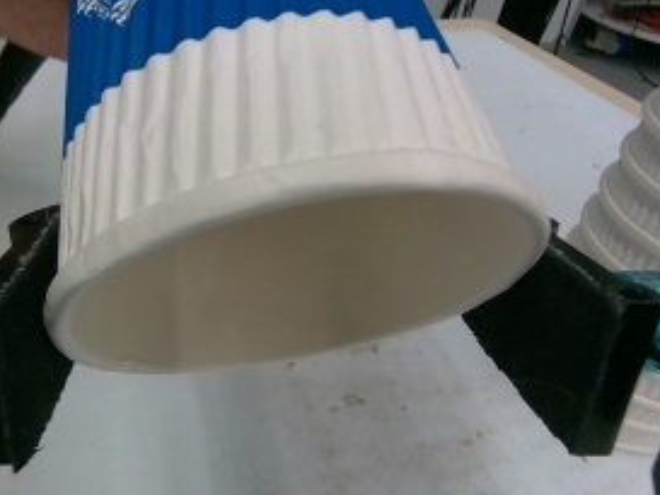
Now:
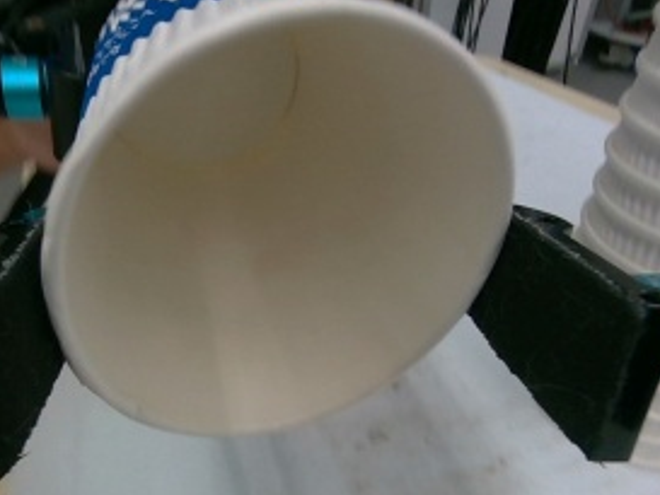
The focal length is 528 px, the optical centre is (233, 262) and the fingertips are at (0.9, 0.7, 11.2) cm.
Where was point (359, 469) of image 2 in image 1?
[331, 432]
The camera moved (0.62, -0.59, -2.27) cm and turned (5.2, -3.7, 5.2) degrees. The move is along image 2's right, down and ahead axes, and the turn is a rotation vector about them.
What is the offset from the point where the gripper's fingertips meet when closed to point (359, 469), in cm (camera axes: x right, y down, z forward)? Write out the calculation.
Match in image 1: (331, 432)
Lens distortion: small
Corrected for the turn = (331, 432) rotated by (-5.2, 3.7, -5.2) degrees = (389, 478)
Parallax in x = 389 - 359 = 30 px
Pixels from centre = 389 - 233 = 156 px
Depth = (focal length · move right - pixels from centre · move ahead) / parallax = (528 · 0.62 - 156 · (-2.27)) / 30 = (327.36 - (-354.12)) / 30 = 681.48 / 30 = 22.7 cm
Right of the camera = (x - centre x) · depth / focal length = (359 - 233) · 22.7 / 528 = 5.4 cm
Down from the camera = (y - centre y) · depth / focal length = (469 - 262) · 22.7 / 528 = 8.9 cm
Offset = (right, down, depth) - fingertips = (5.4, 8.9, 22.7) - (0.9, 0.7, 11.2) = (4.5, 8.2, 11.5) cm
Would the fingertips close on that exact spot? no
